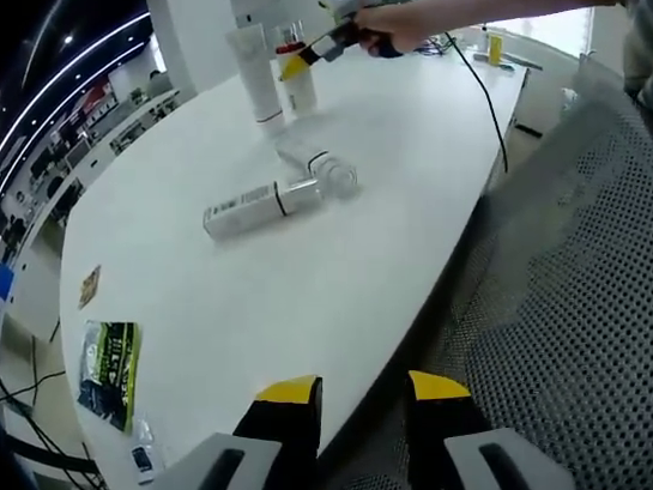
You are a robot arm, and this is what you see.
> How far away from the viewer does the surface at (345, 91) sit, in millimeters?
About 453 millimeters from the camera.
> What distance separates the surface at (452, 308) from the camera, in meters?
Maybe 0.162 meters.
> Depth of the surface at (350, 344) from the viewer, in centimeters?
Estimated at 15.9 centimeters.
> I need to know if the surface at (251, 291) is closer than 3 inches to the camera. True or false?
False.
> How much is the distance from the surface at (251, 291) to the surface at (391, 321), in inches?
About 4.5 inches apart.
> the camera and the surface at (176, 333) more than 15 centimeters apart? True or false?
True.
